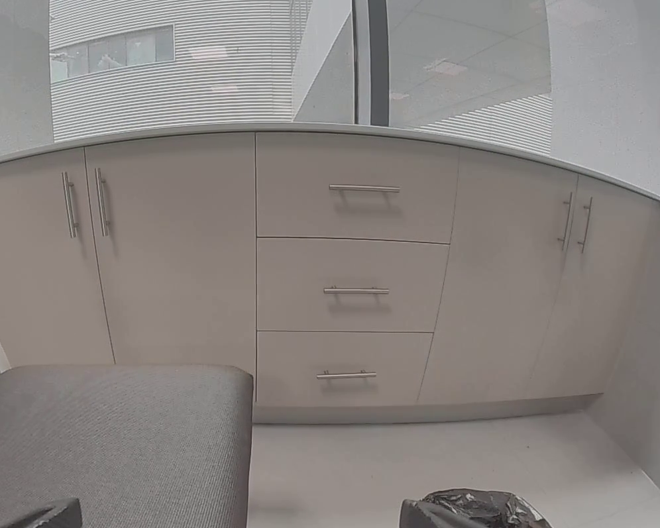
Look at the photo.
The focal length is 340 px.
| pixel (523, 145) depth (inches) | 51.9 |
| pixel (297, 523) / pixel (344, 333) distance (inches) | 17.7 |
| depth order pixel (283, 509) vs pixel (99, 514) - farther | pixel (283, 509) |
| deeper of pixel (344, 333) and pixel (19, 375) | pixel (344, 333) |
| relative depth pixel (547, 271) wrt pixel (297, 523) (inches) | 11.5 |
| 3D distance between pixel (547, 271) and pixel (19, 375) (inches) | 45.7 |
